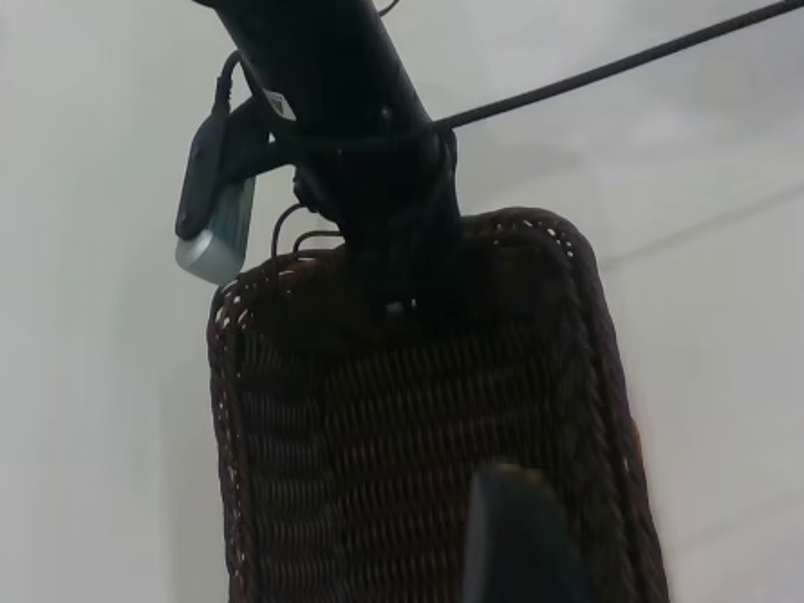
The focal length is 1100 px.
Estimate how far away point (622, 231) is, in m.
0.656
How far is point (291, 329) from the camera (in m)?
0.650
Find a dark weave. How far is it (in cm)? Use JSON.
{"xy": [355, 419], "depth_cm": 65.1}
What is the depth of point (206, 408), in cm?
73.0
